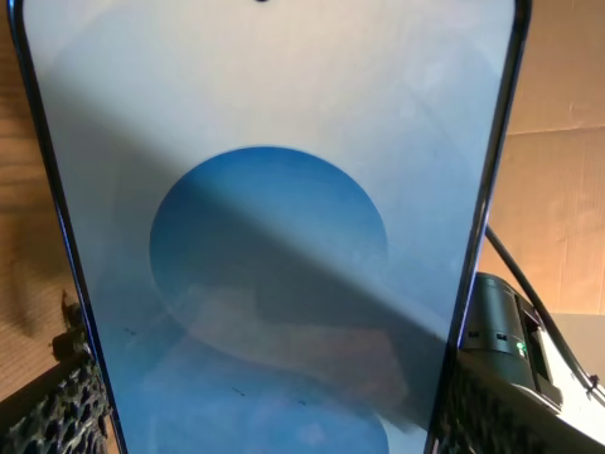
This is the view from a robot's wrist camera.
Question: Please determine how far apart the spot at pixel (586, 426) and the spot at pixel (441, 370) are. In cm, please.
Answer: approximately 24.3 centimeters

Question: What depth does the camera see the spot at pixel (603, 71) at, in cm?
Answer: approximately 79.7 centimeters

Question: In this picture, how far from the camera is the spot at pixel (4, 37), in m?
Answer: approximately 0.247 meters

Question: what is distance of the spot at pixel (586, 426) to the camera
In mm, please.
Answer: approximately 262 millimeters

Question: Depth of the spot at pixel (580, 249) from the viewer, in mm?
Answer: approximately 903 millimeters

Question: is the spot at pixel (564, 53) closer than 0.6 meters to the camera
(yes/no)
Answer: no

